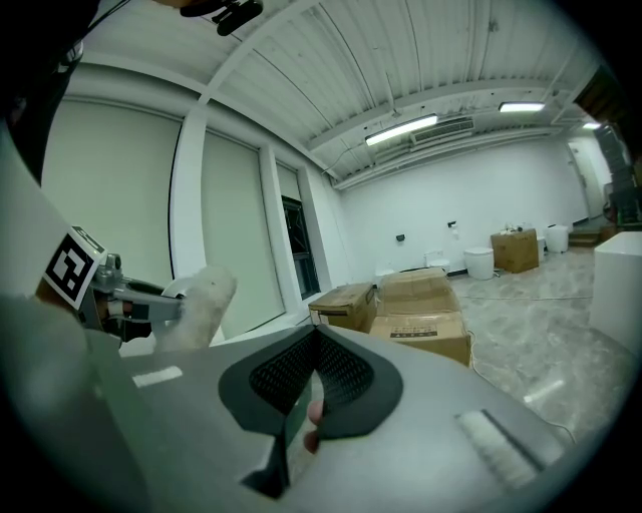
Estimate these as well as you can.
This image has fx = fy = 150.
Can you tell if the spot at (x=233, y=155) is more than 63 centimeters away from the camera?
yes

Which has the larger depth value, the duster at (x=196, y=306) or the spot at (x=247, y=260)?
the spot at (x=247, y=260)

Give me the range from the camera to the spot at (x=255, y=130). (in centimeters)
approx. 142.8 centimeters

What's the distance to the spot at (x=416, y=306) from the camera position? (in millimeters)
approx. 883 millimeters

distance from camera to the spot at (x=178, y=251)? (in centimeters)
approx. 73.6 centimeters

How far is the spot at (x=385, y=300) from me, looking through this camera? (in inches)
approx. 40.6 inches

